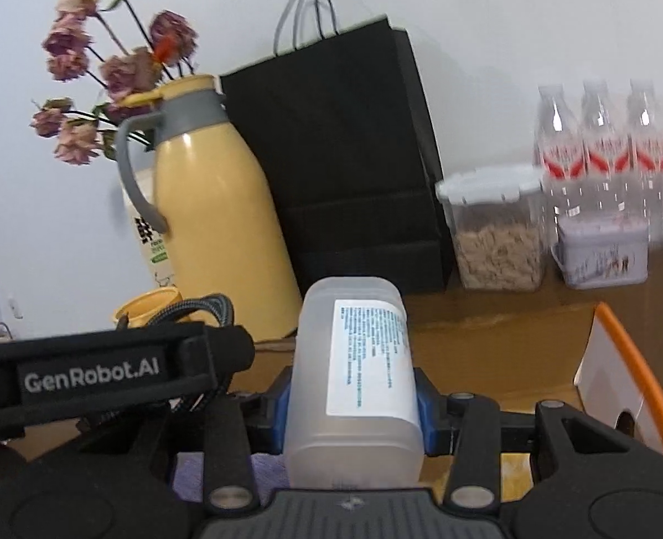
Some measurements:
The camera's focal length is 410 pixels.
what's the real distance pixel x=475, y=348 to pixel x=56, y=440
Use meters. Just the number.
0.443
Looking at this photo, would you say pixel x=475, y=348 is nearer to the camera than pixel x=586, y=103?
Yep.
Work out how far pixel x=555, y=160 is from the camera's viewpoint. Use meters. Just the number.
0.433
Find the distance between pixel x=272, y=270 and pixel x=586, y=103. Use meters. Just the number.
0.442
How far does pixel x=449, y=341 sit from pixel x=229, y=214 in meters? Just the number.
0.260
